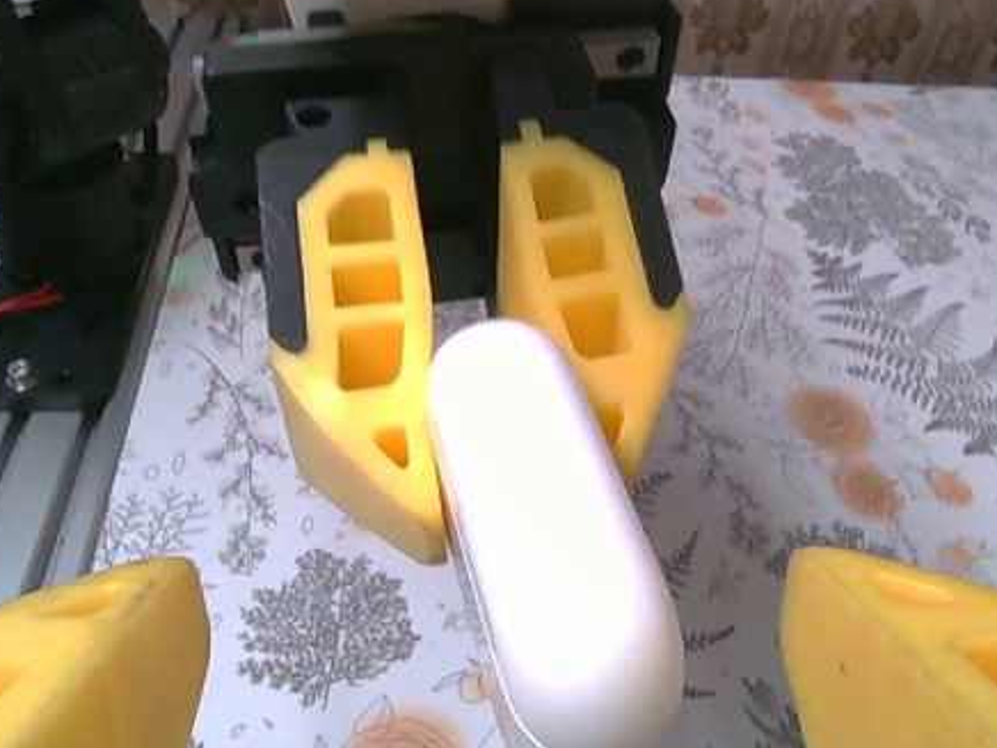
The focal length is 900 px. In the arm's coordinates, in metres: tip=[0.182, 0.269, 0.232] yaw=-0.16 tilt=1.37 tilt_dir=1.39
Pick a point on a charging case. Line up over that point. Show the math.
Charging case: pixel (561, 582)
Going straight down, the gripper lands at: (479, 679)
Offset right in the picture ≈ 0.009 m
Offset up in the picture ≈ 0.008 m
Picture right, in the arm's axes = (cos(yaw), sin(yaw)) = (cos(-0.16), sin(-0.16)) = (0.987, -0.159)
Picture up, in the arm's axes = (-sin(yaw), cos(yaw)) = (0.159, 0.987)
Move = offset right × picture right + offset up × picture up = 0.009 × (0.987, -0.159) + 0.008 × (0.159, 0.987) = (0.010, 0.006) m
Target = tip + move = (0.182, 0.269) + (0.010, 0.006) = (0.192, 0.275) m
Length of the move = √(0.010² + 0.006²) = 0.012 m
Lined up before moving (within 0.02 m)? 0.012 < 0.02, so yes
